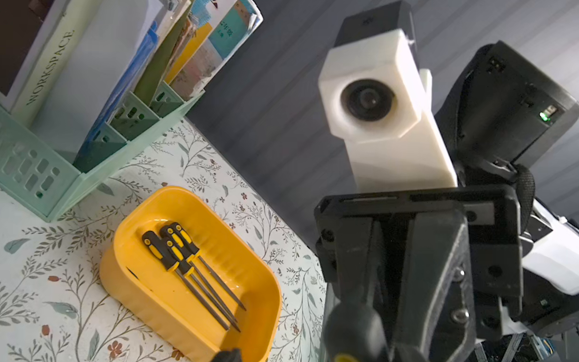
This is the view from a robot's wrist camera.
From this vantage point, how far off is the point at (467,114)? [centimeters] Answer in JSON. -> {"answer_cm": 21}
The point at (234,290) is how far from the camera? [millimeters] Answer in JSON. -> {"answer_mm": 516}
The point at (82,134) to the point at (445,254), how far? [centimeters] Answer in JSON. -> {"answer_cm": 38}
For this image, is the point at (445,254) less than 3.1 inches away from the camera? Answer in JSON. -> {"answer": false}
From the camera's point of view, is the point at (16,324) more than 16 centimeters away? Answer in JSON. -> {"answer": true}
